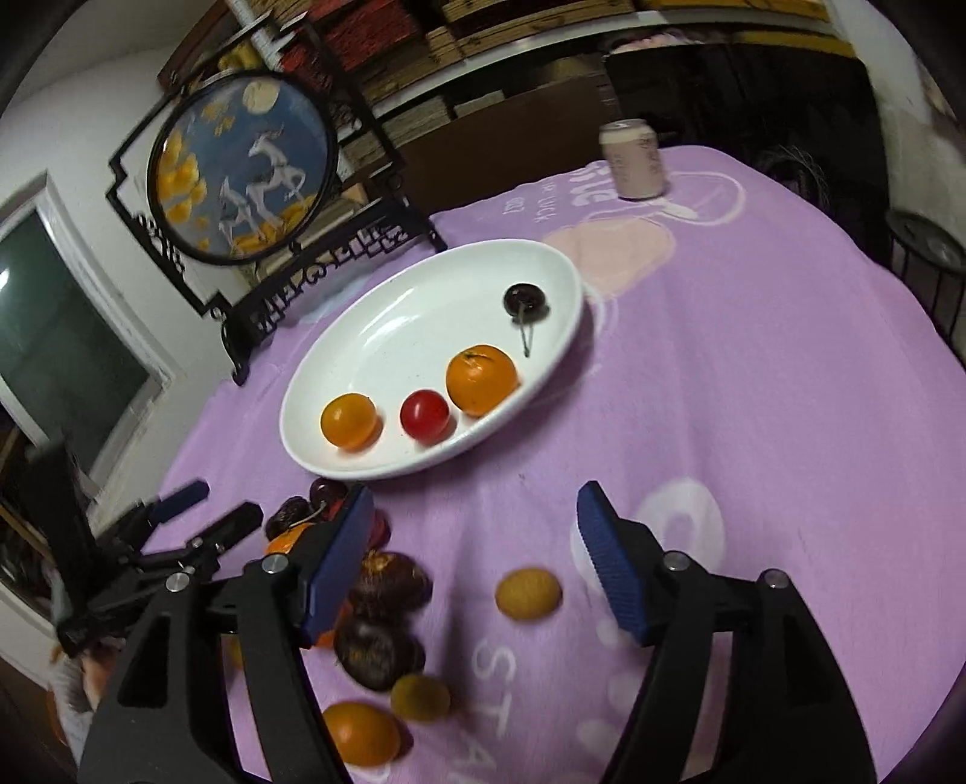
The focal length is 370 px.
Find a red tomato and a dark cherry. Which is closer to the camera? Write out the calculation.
Red tomato: at (424, 415), depth ≈ 20.8 cm
Dark cherry: at (524, 300), depth ≈ 25.0 cm
Comparison: 20.8 < 25.0
Closer to the camera: red tomato
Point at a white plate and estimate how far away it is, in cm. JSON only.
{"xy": [393, 344], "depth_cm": 33.2}
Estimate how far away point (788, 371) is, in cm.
14.5
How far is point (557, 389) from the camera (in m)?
0.219
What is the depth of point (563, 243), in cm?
34.2
